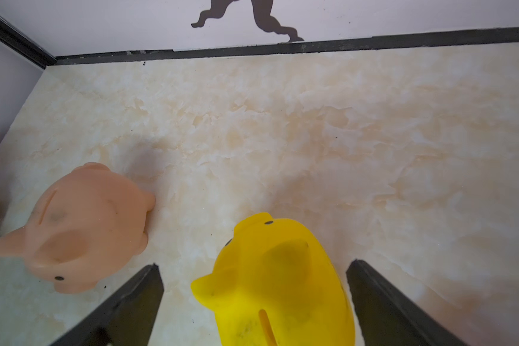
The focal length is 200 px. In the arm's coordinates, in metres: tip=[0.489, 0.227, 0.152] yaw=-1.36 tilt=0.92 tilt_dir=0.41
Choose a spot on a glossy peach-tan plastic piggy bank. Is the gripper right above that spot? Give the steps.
Glossy peach-tan plastic piggy bank: at (81, 236)
Where the gripper would land: (270, 272)
Error right in the picture ≈ -0.183 m
Error up in the picture ≈ 0.024 m
Picture right, in the arm's axes = (cos(yaw), sin(yaw)) = (cos(-1.36), sin(-1.36)) = (0.209, -0.978)
Picture up, in the arm's axes = (-sin(yaw), cos(yaw)) = (0.978, 0.209)
Move = error right · picture right + error up · picture up = -0.183 · (0.209, -0.978) + 0.024 · (0.978, 0.209) = (-0.015, 0.184) m
New position = tip + move = (0.489, 0.227) + (-0.015, 0.184) = (0.474, 0.411) m
Distance to move = √((-0.015)² + 0.184²) = 0.185 m
Lined up (within 0.02 m)? 0.185 ≥ 0.02, so no
